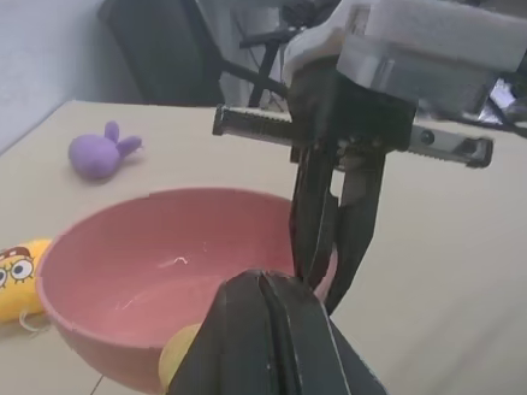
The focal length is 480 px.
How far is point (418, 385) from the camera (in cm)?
35.0
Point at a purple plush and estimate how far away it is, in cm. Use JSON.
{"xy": [100, 157], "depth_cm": 61.9}
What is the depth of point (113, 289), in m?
0.252
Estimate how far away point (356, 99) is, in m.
0.164
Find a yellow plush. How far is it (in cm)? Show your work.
Location: (10, 286)
Edges: (10, 321), (18, 244)
Apparent span = sqrt((18 - 10)**2 + (321 - 244)**2) = 77 px
Physical span ~ 7.3 cm
Depth = focal length * physical span / apparent span = 480 * 7.3 / 77 = 45.5 cm
